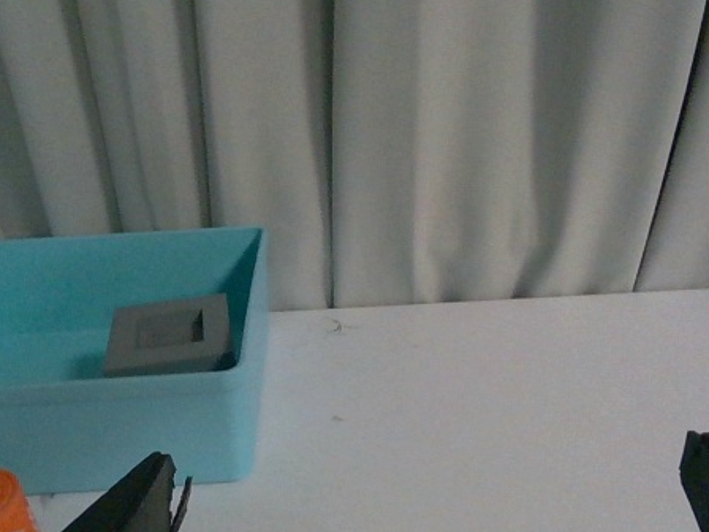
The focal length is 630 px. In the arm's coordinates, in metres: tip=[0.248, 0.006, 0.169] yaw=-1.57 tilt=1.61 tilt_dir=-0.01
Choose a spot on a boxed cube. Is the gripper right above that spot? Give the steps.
Boxed cube: pixel (171, 336)
Where the gripper would land: below the picture
Offset right in the picture ≈ -0.148 m
Offset up in the picture ≈ 0.332 m
Picture right, in the arm's axes = (cos(yaw), sin(yaw)) = (cos(-1.57), sin(-1.57)) = (0.001, -1.000)
Picture up, in the arm's axes = (-sin(yaw), cos(yaw)) = (1.000, 0.001)
Move = offset right × picture right + offset up × picture up = -0.148 × (0.001, -1.000) + 0.332 × (1.000, 0.001) = (0.332, 0.148) m
Target = tip + move = (0.248, 0.006) + (0.332, 0.148) = (0.580, 0.154) m
Distance to move = √(0.332² + 0.148²) = 0.363 m
Lined up (within 0.02 m)? 0.363 ≥ 0.02, so no
